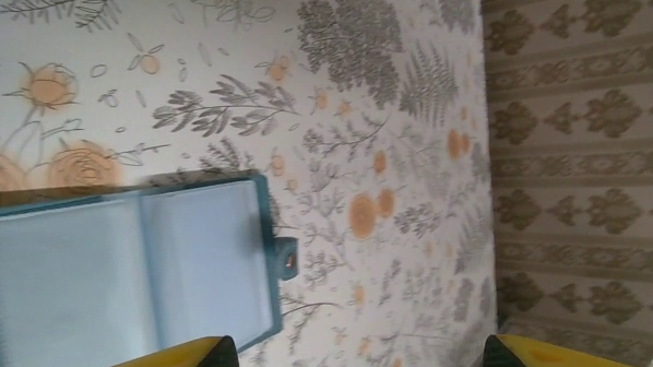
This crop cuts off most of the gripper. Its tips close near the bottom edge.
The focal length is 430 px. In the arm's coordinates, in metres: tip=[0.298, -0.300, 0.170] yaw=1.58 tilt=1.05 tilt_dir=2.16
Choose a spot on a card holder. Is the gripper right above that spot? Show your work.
Card holder: at (132, 265)
Going straight down, the gripper lands at: (76, 294)
Offset right in the image: about 0.023 m
Offset up in the image: about 0.010 m
Image right, in the arm's axes = (cos(yaw), sin(yaw)) = (cos(1.58), sin(1.58)) = (-0.009, 1.000)
Image up, in the arm's axes = (-sin(yaw), cos(yaw)) = (-1.000, -0.009)
Move = offset right * image right + offset up * image up = 0.023 * (-0.009, 1.000) + 0.010 * (-1.000, -0.009) = (-0.010, 0.023) m
New position = tip + move = (0.298, -0.300) + (-0.010, 0.023) = (0.288, -0.277) m
Distance to move = sqrt((-0.010)^2 + 0.023^2) = 0.025 m
Lined up (within 0.02 m)? 0.025 >= 0.02, so no
